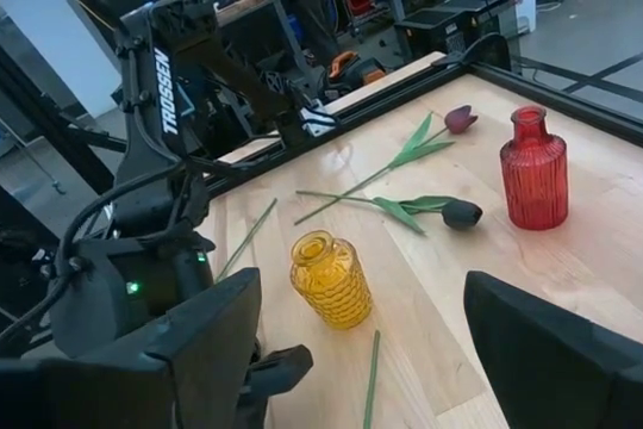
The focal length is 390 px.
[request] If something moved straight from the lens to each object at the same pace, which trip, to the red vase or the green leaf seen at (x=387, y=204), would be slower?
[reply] the green leaf
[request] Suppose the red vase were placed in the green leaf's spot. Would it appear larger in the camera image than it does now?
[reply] no
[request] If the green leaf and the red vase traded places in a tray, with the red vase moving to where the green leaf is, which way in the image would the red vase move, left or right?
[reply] left
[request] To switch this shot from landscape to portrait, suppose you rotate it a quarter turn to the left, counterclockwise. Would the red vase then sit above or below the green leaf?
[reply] above
